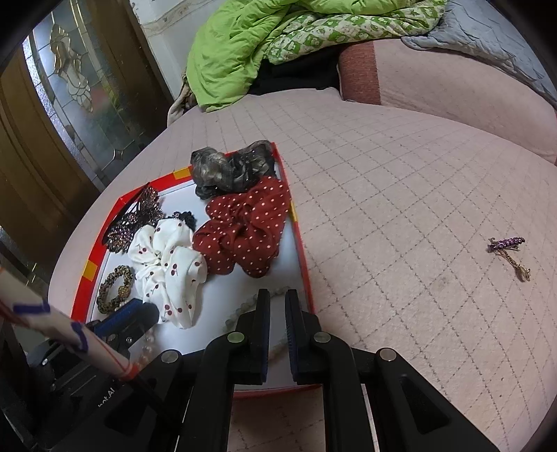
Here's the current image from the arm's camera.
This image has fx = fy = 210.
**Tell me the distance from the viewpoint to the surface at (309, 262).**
17.4 cm

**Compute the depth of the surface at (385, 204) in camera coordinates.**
19.3 cm

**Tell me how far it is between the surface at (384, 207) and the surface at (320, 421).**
19.1 cm

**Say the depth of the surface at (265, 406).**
10.8 cm

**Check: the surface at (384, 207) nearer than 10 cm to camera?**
nope

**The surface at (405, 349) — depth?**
11.2 cm

